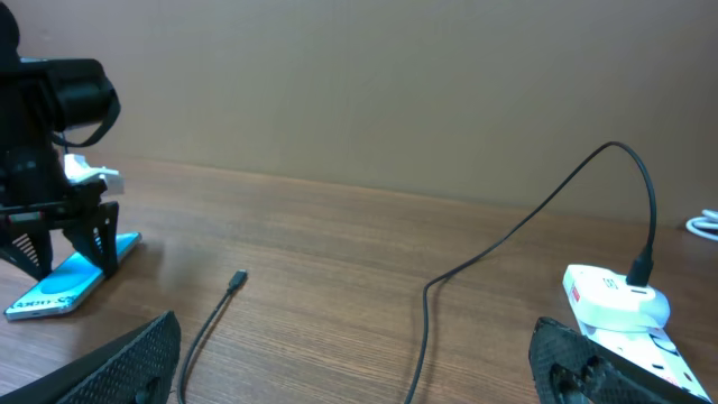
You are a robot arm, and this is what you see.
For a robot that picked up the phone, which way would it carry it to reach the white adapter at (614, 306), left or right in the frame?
Right.

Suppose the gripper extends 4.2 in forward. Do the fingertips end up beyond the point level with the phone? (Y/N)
N.

